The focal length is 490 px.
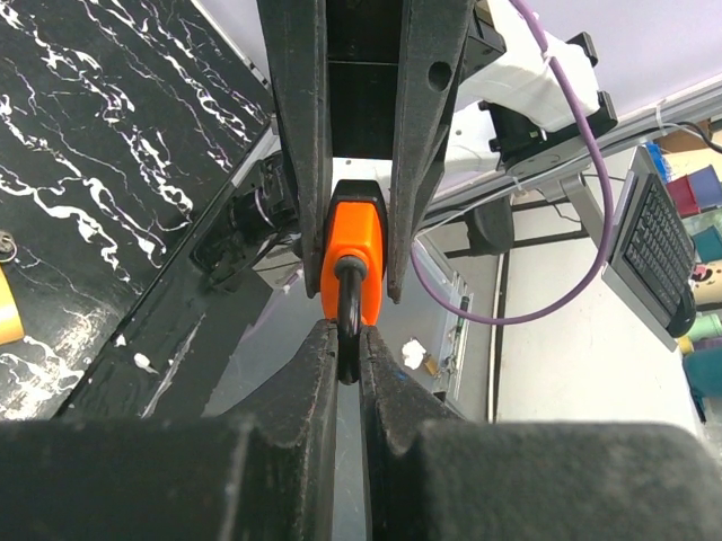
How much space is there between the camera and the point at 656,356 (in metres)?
2.281

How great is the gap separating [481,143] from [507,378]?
2.364 meters

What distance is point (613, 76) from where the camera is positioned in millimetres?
664

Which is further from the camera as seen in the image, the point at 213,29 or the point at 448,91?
the point at 213,29

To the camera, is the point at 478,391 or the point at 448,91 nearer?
the point at 448,91

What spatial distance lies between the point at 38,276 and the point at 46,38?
256 millimetres

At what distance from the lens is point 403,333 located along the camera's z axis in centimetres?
85.1

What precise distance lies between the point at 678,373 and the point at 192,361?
2343mm

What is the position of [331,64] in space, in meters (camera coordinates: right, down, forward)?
(-0.012, -0.080, 0.189)

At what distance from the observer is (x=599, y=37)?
0.632 meters

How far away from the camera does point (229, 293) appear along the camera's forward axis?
0.586m

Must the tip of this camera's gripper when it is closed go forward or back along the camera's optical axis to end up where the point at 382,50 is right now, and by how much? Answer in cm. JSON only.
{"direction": "forward", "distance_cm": 3.4}

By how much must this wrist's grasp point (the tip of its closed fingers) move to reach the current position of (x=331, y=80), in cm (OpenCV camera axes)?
(-0.8, -9.5, 4.5)

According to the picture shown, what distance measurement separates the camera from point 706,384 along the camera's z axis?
7.272ft

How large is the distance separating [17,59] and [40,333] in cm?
27.0

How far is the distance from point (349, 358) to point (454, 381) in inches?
33.09

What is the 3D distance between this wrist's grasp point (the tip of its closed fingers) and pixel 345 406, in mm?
567

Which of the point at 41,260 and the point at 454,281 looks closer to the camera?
the point at 41,260

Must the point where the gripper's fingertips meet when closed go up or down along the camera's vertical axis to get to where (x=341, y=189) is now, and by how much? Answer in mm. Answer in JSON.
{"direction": "up", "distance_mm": 49}

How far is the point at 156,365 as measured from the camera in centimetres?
49.0

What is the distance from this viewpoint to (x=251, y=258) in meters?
0.611

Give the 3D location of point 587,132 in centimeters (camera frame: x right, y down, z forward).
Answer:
(19.0, -11.6, 41.1)

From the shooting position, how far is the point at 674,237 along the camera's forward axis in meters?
0.771

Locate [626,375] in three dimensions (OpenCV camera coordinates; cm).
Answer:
(125.2, 49.8, 229.1)

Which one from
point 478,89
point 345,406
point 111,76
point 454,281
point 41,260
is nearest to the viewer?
point 478,89

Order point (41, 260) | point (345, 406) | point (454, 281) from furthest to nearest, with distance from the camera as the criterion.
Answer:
point (454, 281)
point (345, 406)
point (41, 260)

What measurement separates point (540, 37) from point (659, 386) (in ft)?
7.533
